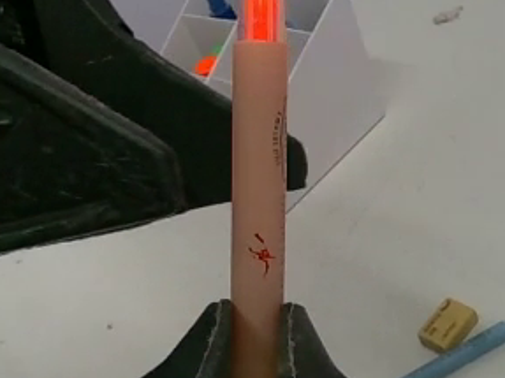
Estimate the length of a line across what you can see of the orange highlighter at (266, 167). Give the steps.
Physical size ~ 1.0 cm
Edge pixels: (233, 167), (286, 168)
Size in the image = sqrt((286 - 233)**2 + (168 - 167)**2) = 53 px
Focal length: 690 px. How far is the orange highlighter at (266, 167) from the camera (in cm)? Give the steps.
Distance = focal length * physical size / size in the image = 690 * 1.0 / 53 = 13.0 cm
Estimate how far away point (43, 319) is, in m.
0.608
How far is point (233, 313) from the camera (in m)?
0.140
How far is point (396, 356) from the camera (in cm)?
43.2
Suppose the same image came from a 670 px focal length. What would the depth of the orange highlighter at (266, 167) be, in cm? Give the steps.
Distance = focal length * physical size / size in the image = 670 * 1.0 / 53 = 12.6 cm
